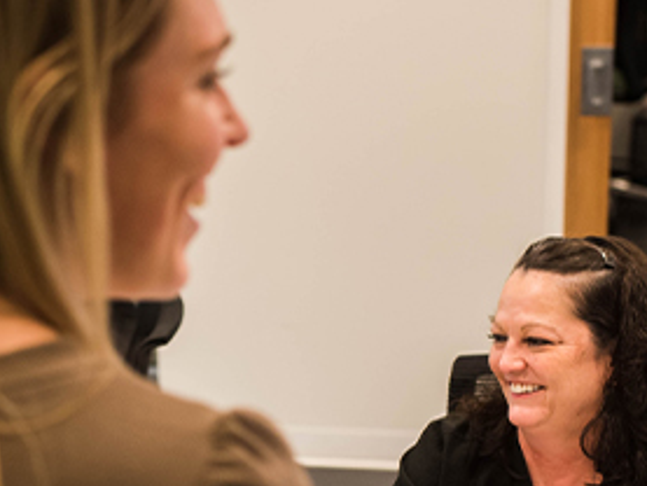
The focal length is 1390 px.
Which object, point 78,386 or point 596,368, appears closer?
point 78,386

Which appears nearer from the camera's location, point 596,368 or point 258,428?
point 258,428

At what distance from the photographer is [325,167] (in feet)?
13.5

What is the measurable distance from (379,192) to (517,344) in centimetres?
214

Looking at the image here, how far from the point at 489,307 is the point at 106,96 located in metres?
3.48

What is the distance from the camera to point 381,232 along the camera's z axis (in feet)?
13.5

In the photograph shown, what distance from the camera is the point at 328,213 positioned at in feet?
13.6

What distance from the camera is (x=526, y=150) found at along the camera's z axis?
4004mm

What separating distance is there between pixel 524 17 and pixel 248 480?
11.3 ft

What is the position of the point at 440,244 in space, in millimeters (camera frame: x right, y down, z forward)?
(341, 6, 4090)

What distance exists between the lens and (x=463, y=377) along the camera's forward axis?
222cm

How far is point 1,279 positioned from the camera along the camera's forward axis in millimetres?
647

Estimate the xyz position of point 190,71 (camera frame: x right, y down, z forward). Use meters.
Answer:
(-0.07, -0.09, 0.70)

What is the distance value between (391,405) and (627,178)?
3.49 metres

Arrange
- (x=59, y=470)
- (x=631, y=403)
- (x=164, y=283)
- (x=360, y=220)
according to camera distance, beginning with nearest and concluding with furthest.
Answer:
(x=59, y=470)
(x=164, y=283)
(x=631, y=403)
(x=360, y=220)

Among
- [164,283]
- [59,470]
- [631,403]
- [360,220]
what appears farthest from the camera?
[360,220]

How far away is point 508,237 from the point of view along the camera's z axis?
13.3 ft

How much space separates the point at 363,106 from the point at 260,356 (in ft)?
2.72

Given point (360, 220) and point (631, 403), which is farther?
point (360, 220)

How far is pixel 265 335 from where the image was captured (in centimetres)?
425

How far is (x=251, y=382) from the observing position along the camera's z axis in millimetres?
4286

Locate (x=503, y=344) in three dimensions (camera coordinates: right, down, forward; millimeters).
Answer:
(262, 149, 2027)

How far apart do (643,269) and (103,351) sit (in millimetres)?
1512
